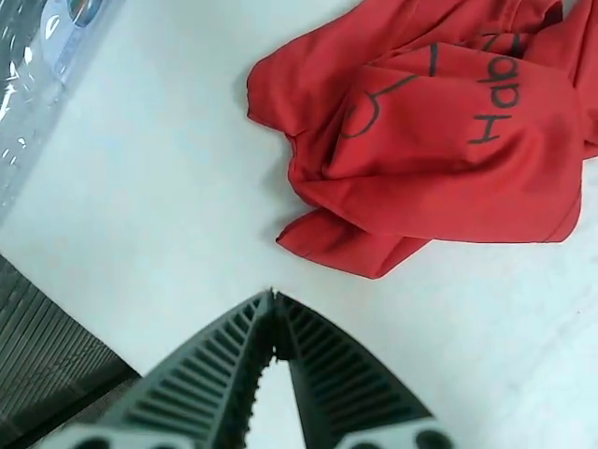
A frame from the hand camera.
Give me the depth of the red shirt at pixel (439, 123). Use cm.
20.6
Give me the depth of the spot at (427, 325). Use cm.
25.8
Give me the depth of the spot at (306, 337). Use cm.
10.9
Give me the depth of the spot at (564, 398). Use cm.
24.5
